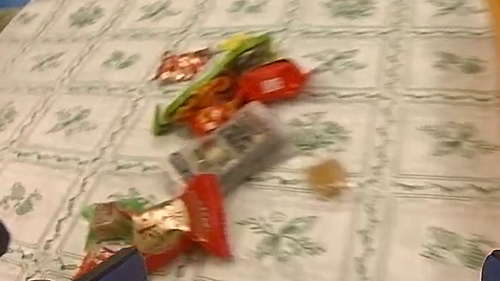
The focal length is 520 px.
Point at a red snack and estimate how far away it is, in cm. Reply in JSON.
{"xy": [281, 79], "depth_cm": 36.4}
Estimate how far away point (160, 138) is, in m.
0.365
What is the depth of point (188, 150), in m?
0.322
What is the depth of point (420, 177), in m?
0.306
